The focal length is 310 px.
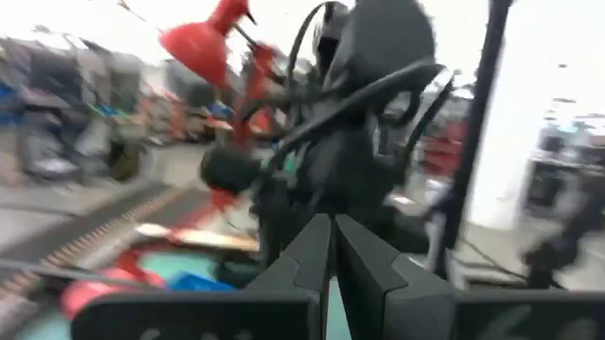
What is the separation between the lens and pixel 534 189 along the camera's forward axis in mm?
3009

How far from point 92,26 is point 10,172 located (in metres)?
1.951

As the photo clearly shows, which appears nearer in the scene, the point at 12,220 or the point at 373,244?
the point at 373,244

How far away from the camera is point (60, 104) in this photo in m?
3.627

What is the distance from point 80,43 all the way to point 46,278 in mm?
4286

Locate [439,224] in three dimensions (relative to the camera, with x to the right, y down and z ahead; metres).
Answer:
(0.310, 0.123, 0.692)

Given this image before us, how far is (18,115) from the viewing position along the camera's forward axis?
3458mm

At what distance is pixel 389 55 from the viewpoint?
187 mm

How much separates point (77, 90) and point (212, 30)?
167.45 inches

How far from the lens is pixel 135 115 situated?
4185 mm

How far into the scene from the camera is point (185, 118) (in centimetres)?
467.0

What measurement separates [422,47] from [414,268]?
0.532ft

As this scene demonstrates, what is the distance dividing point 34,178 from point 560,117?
561.5 cm

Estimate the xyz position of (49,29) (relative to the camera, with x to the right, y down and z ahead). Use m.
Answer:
(-2.988, -1.662, 3.639)

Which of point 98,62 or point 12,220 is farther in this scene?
point 98,62

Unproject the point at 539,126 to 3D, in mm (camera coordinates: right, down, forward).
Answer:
(2228, -412, 2858)

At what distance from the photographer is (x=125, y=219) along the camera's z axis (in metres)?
2.832

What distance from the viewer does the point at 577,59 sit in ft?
8.841

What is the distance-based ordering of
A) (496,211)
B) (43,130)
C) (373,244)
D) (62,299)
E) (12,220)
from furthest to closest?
(43,130) → (496,211) → (12,220) → (62,299) → (373,244)

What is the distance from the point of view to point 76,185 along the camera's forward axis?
3.574 meters

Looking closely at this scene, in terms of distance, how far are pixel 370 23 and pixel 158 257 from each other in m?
0.670

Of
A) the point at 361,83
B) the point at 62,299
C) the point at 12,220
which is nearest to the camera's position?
the point at 361,83

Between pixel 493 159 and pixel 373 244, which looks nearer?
pixel 373 244
